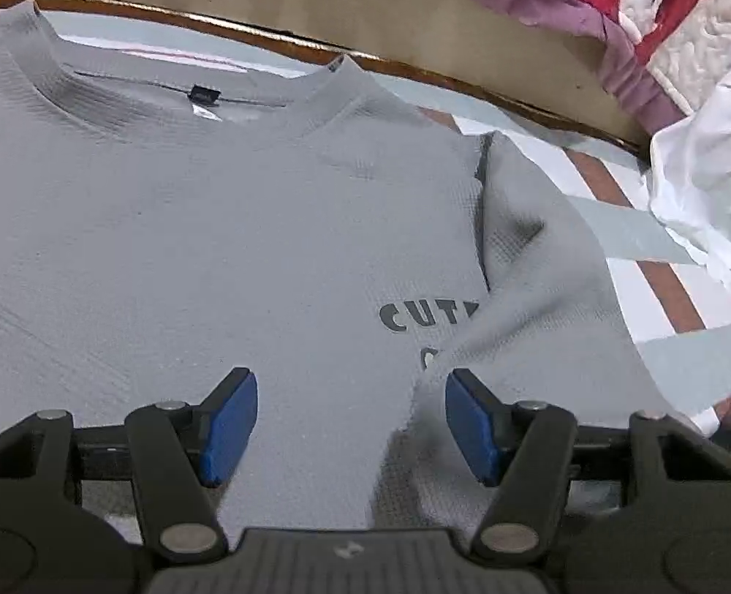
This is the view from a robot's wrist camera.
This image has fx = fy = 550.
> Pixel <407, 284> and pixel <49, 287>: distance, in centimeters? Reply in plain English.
Best guess: 15.1 centimetres.
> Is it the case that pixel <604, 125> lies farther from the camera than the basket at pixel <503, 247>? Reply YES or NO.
No basket in view, so I can't say.
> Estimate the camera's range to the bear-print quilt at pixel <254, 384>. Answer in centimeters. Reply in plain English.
I can't tell, because I don't see any bear-print quilt.
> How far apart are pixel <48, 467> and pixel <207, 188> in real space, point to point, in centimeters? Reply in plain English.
Around 16.4 centimetres.
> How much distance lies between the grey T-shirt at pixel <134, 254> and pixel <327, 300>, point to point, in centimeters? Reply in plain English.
That's roughly 7.8 centimetres.
